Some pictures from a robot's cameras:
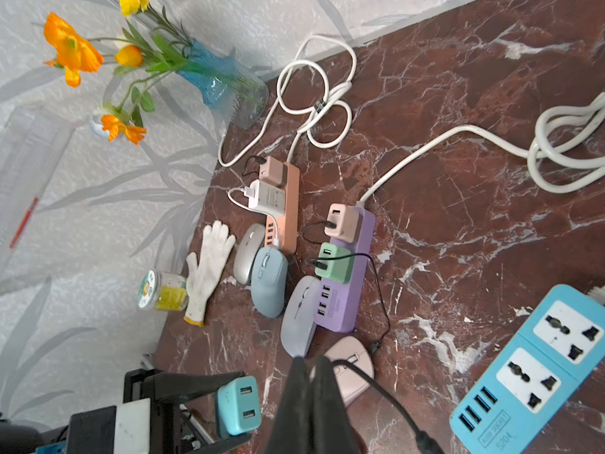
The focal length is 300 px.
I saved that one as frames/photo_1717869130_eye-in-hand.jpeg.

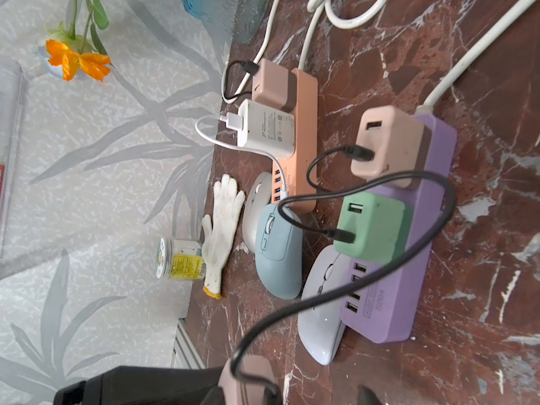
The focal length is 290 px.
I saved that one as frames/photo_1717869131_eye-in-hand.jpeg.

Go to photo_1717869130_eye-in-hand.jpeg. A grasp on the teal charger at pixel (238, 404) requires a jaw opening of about 4 cm.
